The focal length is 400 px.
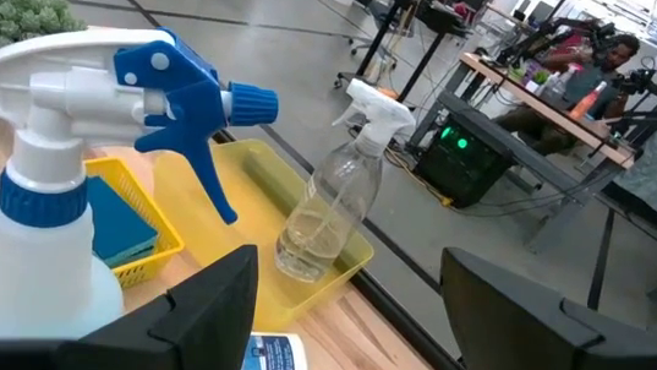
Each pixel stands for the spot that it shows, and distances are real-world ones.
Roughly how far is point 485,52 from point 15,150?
3.36 m

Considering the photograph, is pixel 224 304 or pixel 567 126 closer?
pixel 224 304

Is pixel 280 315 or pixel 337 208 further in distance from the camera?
pixel 337 208

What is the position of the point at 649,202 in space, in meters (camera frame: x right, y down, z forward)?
(3.707, 0.208, 4.712)

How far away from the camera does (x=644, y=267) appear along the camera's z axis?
3637mm

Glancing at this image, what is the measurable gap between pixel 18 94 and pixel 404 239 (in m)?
2.28

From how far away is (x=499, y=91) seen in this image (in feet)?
9.65

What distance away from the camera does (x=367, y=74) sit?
3.76m

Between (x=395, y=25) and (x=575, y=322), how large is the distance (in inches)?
154.30

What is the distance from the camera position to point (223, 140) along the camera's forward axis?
67.0 centimetres

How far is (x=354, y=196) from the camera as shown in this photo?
0.45m

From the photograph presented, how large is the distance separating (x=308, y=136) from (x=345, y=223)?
7.681 ft

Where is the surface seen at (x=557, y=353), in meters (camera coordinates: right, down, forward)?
(0.036, 0.026, 0.063)

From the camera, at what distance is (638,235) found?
4.27 meters

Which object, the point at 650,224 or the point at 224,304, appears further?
the point at 650,224

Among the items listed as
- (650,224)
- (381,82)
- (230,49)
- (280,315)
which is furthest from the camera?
(650,224)

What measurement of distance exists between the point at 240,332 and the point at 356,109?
0.36 m

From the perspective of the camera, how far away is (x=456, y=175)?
288.8 centimetres

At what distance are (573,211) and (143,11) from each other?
3.58 m

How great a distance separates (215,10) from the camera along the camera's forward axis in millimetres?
3946

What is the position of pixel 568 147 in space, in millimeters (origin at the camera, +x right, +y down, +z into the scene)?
(1923, -298, 3261)

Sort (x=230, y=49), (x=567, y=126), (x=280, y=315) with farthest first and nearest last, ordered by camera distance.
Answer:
(x=230, y=49)
(x=567, y=126)
(x=280, y=315)

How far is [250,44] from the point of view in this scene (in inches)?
142.32
